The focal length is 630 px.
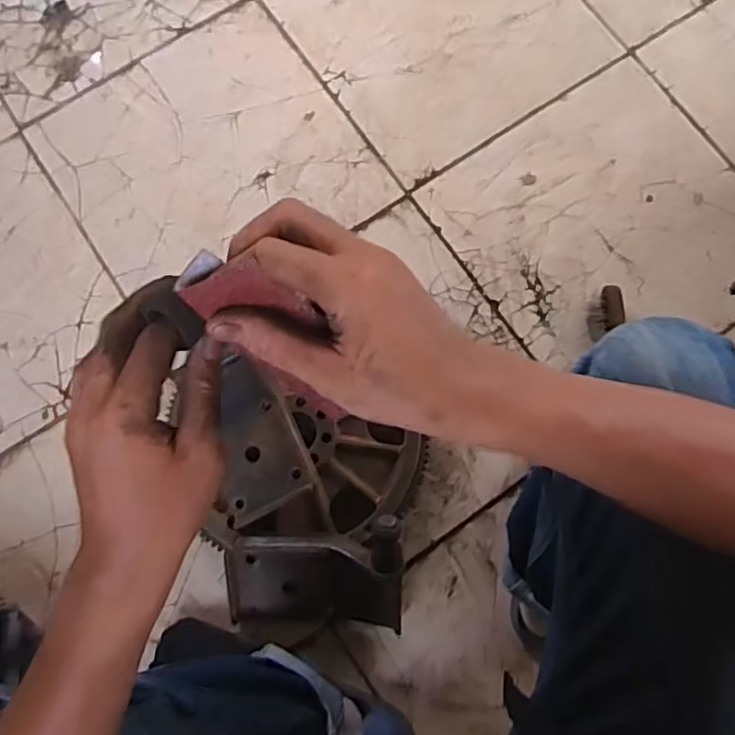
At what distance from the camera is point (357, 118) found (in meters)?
0.92

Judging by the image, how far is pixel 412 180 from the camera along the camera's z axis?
0.90 m

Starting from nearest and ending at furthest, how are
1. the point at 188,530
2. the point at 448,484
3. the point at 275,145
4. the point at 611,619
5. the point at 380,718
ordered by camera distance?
the point at 188,530
the point at 611,619
the point at 380,718
the point at 448,484
the point at 275,145

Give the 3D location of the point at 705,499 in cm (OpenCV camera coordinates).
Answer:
(17.0, 6.7, 31.8)

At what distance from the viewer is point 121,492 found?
0.941 ft

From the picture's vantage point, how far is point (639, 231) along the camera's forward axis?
0.88 meters

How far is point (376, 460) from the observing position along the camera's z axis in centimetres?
77.5

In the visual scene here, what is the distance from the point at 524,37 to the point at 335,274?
32.99 inches

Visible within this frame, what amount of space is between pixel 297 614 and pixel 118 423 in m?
0.55

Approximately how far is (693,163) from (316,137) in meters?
0.54

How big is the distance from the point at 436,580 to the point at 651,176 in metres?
0.63

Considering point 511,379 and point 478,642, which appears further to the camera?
point 478,642

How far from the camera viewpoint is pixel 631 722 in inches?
16.18

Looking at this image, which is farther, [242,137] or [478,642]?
[242,137]

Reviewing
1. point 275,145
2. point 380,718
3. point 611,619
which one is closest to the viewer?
point 611,619

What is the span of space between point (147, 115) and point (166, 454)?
79.8 cm

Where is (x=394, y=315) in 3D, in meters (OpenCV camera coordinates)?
(0.012, -0.022, 0.271)

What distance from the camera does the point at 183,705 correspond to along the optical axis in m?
0.43

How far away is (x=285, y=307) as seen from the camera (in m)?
0.29

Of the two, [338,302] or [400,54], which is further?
[400,54]

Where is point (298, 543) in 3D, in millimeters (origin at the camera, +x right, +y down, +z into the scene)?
(-81, 205, 734)

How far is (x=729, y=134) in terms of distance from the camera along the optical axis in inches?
35.59

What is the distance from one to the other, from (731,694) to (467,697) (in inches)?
16.16
